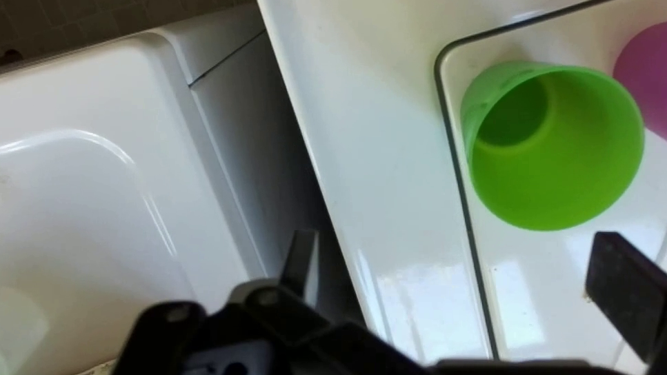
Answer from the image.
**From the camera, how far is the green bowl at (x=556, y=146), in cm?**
28.2 centimeters.

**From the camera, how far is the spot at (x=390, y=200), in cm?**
31.9 centimeters.

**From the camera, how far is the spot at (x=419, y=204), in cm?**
32.1 centimeters.

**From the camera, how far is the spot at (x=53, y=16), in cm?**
115.9 centimeters.

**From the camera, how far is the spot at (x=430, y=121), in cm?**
30.2 centimeters.

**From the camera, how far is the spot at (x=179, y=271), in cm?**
33.5 centimeters.

